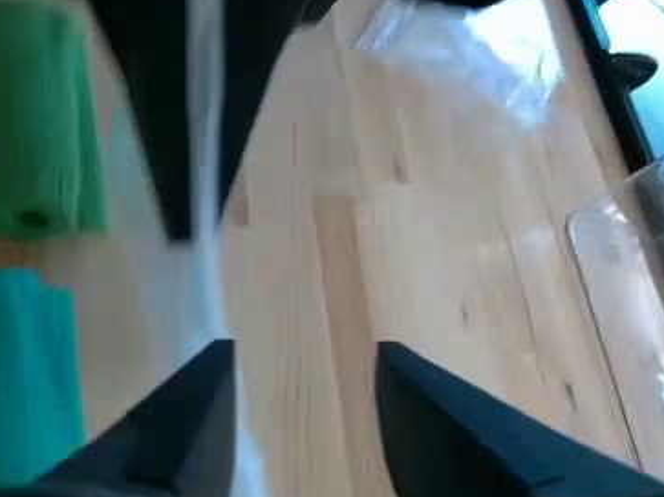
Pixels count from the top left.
To drag the green roll located at <30, 86> away from the centre of the photo, which way should it be pulled, left or right?
(a) right
(b) left
-> (b) left
If the robot turns its camera a little to the right, does the teal-green bandage roll located at <0, 317> move toward the middle of the view?
(a) no
(b) yes
-> (a) no
